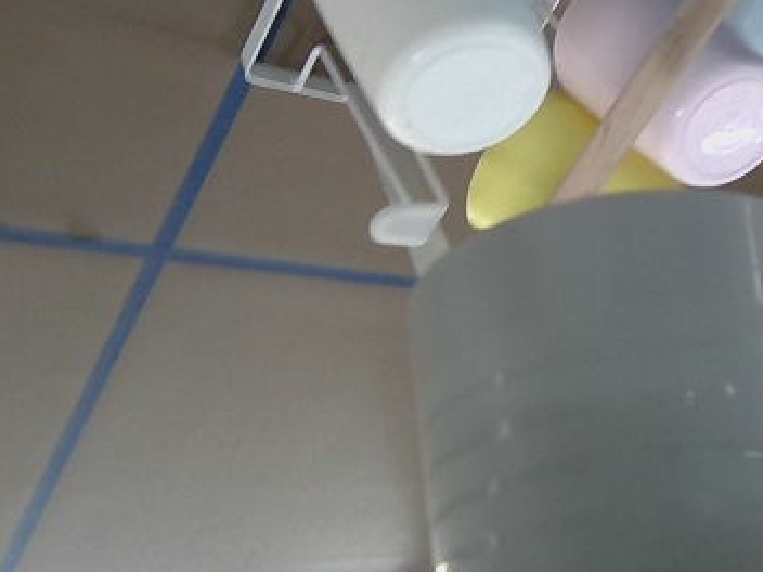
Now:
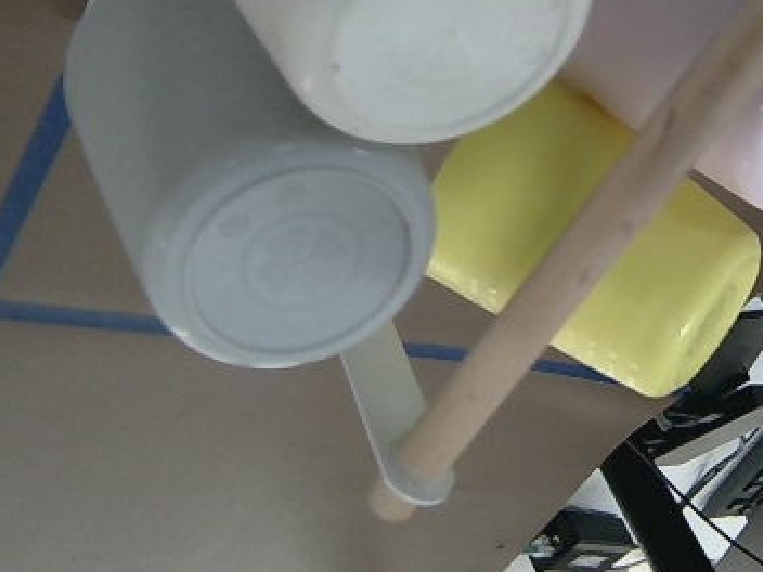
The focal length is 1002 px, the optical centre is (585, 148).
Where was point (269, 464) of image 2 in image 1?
[365, 378]
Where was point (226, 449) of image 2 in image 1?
[333, 365]
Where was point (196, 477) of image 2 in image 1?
[311, 387]
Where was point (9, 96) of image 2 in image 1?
[192, 109]
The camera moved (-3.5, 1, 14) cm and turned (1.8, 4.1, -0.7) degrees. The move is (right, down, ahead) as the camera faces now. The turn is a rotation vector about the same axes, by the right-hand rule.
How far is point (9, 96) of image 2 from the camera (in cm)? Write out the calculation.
Match in image 1: (192, 109)
Lens distortion: small
Corrected for the turn = (192, 109) rotated by (-1.8, -4.1, 0.7) degrees = (107, 134)
Parallax in x = 107 − 9 = 98 px
Pixels from centre = 107 − 585 = -478 px
Depth = (focal length × move right − pixels from centre × move ahead) ÷ parallax = (1002 × (-3.5) − (-478) × 14) ÷ 98 = (-3507 − (-6692)) ÷ 98 = 3185 ÷ 98 = 32.5 cm
